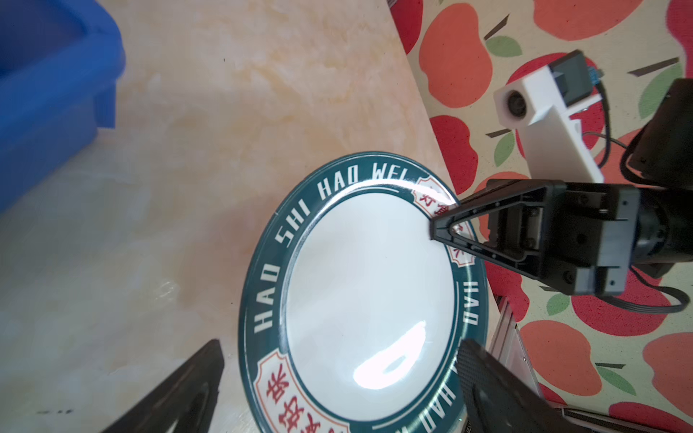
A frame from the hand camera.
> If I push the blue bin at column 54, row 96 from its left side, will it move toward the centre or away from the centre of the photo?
toward the centre
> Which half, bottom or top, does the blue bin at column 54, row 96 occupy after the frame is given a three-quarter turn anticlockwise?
top
